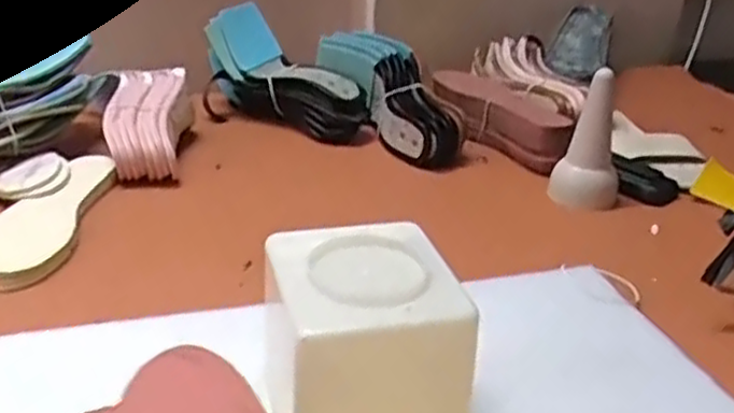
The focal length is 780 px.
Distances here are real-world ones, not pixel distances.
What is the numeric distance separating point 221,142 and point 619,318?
482 millimetres

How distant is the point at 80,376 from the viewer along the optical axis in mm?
482

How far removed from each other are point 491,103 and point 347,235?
473mm

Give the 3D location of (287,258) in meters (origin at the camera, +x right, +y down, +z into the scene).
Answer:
(-0.044, 0.029, 0.436)

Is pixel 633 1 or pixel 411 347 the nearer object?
pixel 411 347

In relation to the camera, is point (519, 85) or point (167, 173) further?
point (519, 85)

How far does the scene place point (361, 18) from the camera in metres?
1.098

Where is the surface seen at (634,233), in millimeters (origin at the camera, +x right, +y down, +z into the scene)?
(255, 26, 743)

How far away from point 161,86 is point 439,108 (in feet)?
0.991

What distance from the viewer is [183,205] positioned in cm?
79.0

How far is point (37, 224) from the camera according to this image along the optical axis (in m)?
0.681

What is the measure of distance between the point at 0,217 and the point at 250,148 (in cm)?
29.0

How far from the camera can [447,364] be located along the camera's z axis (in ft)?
1.336

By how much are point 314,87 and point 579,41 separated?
0.398m

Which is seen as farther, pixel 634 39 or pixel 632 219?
pixel 634 39

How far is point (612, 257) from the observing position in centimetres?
77.3

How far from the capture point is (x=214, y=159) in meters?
0.846

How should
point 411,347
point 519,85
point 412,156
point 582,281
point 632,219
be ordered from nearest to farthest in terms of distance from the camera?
point 411,347 < point 582,281 < point 632,219 < point 412,156 < point 519,85

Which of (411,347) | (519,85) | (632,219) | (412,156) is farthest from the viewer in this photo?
(519,85)

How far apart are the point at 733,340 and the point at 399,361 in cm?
33.2

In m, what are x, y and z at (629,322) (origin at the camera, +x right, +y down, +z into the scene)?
(0.196, 0.086, 0.582)

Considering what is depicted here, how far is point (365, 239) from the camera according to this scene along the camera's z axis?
0.455 metres

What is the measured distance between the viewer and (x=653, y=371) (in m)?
0.539
